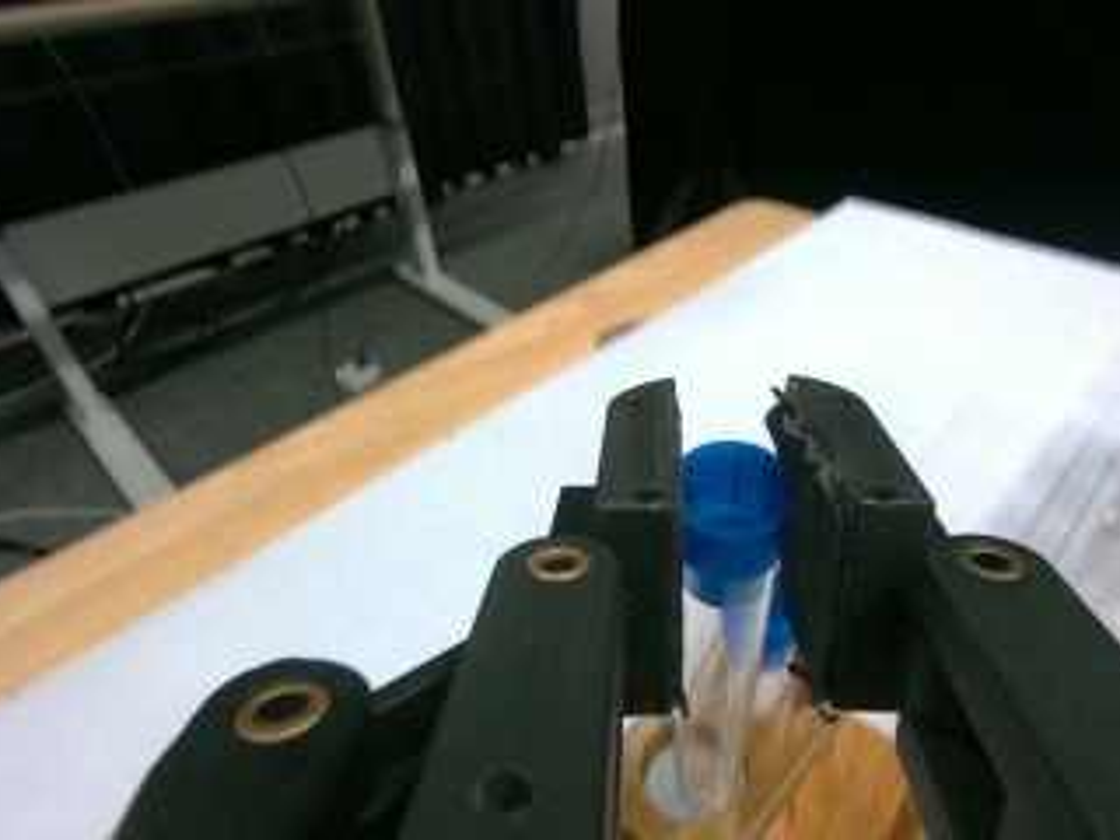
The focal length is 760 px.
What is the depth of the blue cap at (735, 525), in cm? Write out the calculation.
Actual size ≈ 1.8 cm
Edge pixels: (735, 442), (735, 596)
Size in the image = 596 − 442 = 154 px
Depth = focal length × actual size ÷ size in the image = 760 × 1.8 ÷ 154 = 8.9 cm
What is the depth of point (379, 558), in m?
0.33
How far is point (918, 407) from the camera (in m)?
0.40
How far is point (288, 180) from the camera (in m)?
1.56
